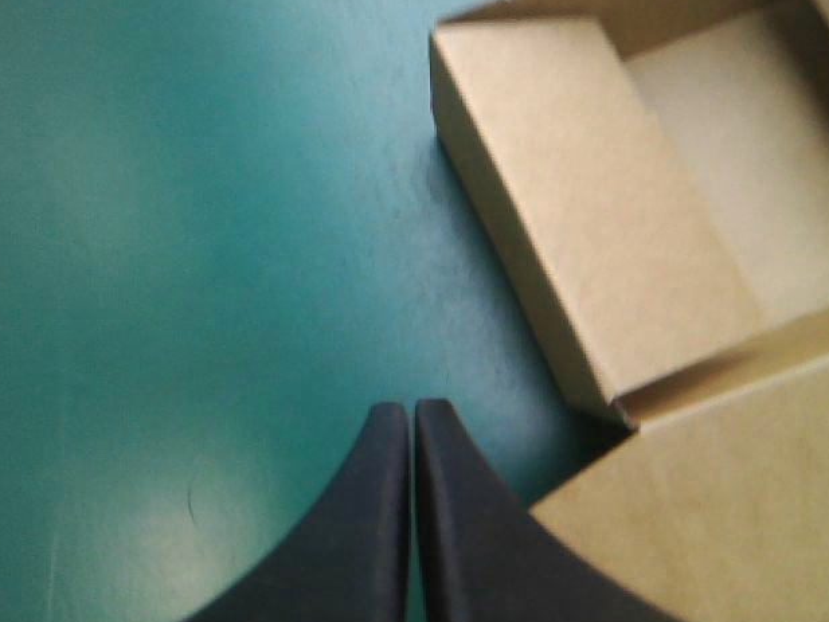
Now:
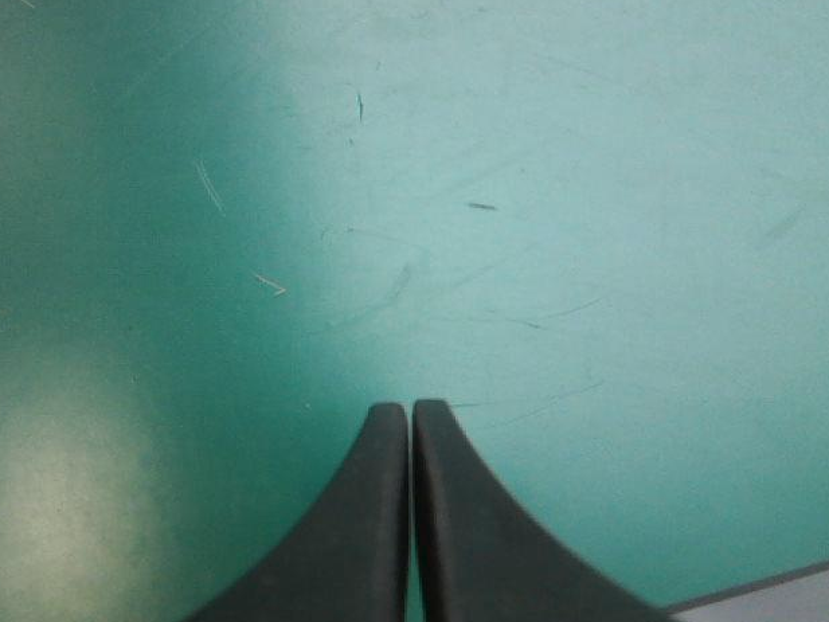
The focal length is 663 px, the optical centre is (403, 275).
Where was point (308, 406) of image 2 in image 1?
out of view
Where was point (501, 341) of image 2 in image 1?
out of view
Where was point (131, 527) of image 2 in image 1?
out of view
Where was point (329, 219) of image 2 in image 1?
hidden
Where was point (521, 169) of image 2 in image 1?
hidden
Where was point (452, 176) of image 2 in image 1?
hidden
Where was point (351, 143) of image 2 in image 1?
hidden
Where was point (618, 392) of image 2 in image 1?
out of view
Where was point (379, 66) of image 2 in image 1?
hidden
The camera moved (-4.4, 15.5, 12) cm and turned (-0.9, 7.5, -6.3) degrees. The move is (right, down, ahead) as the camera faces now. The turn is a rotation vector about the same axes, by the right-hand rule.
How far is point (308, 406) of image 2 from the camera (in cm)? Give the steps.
Same point in image 1: out of view, so can't triangulate
Depth ~ 19.4 cm
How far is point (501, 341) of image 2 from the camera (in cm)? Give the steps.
Same point in image 1: out of view, so can't triangulate
Depth ~ 20.3 cm
